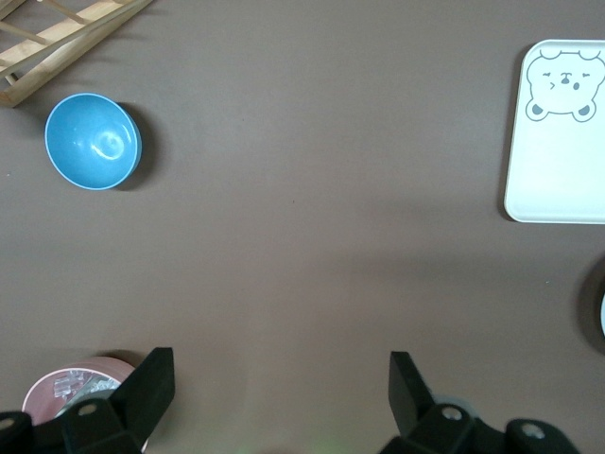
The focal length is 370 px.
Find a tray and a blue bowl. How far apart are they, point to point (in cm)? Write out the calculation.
Tray: pixel (555, 183), depth ≈ 56.8 cm
Blue bowl: pixel (93, 139), depth ≈ 55.1 cm
Offset across the image ≈ 71.6 cm
Depth offset = 56.8 − 55.1 = 1.7 cm
Total distance = √(offset across the image² + depth offset²) = √(71.6² + 1.7²) = 71.6 cm
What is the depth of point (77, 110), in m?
0.522
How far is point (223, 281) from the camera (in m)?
0.610
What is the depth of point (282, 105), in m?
0.555
